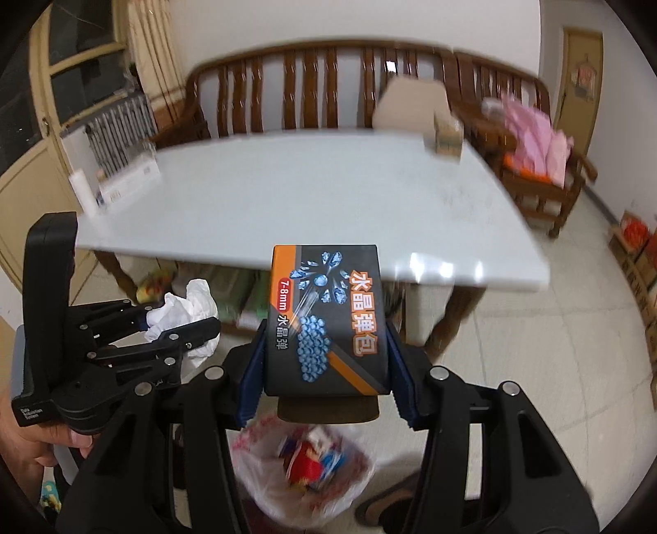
The surface at [361, 193] is less than 58 centimeters from camera, true? Yes or no?
Yes.
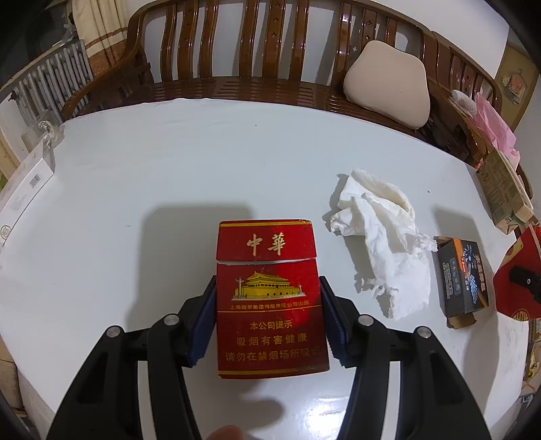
The surface at [234, 141] is less than 50 centimeters from camera, true? Yes or no?
Yes.
